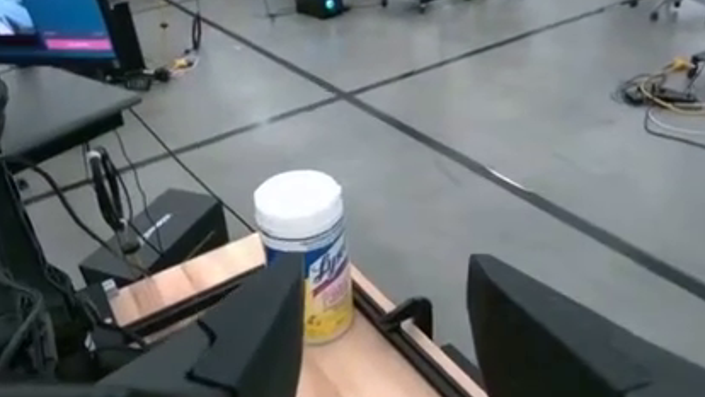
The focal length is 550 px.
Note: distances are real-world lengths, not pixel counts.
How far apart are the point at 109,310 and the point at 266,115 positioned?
109.42 inches

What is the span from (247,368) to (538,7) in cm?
529.5

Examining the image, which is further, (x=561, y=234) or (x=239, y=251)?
(x=561, y=234)

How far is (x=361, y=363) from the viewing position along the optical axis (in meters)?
0.715

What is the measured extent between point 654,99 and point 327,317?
3070 millimetres

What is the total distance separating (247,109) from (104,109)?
2.494 meters

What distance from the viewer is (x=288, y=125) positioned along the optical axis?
10.981 feet

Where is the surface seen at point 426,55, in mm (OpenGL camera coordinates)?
(547, 1067, -4094)

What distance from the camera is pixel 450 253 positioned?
2247 mm

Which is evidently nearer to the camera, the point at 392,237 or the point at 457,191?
the point at 392,237

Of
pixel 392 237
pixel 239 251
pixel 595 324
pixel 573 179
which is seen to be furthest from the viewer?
pixel 573 179

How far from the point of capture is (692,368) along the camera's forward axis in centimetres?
6.4

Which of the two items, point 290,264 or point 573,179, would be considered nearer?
point 290,264

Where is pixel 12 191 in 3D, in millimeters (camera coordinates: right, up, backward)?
(-352, 7, -555)

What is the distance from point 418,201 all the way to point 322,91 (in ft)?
4.808

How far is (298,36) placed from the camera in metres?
4.739

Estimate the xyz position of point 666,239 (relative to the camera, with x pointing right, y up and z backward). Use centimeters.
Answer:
(122.7, -15.8, -219.3)

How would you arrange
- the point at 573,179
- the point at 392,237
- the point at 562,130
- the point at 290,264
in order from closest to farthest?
the point at 290,264 < the point at 392,237 < the point at 573,179 < the point at 562,130

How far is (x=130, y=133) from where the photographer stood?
3.436 m

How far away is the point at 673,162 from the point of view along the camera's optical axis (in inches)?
104.06

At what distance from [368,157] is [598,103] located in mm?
1412

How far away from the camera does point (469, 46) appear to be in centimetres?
418.0

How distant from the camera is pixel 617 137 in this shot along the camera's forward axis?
2888 millimetres
